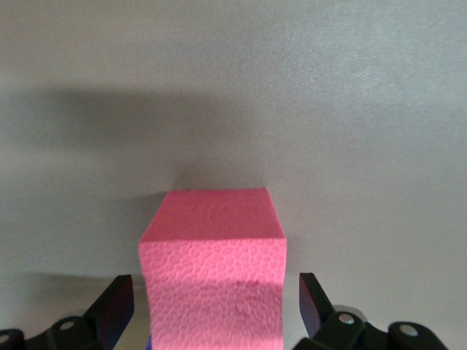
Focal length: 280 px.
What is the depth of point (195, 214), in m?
0.134
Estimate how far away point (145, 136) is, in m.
0.154
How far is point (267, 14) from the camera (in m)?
0.137
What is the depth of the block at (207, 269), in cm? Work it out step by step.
True size ≈ 5.7 cm
Edges: (141, 269), (284, 269)
Size in the image = 284 − 141 = 143 px
Distance from the camera = focal length × true size ÷ size in the image = 280 × 5.7 ÷ 143 = 11.2 cm
